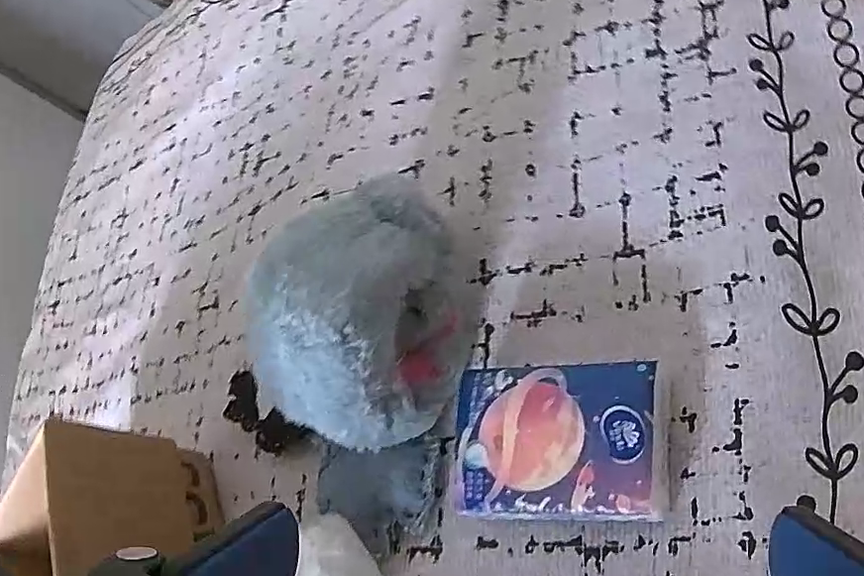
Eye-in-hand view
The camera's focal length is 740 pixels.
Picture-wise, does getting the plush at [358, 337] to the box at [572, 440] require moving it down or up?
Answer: down
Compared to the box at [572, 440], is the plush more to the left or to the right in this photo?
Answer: left
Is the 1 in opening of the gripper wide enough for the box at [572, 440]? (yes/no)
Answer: no
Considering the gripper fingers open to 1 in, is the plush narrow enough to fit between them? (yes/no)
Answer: no
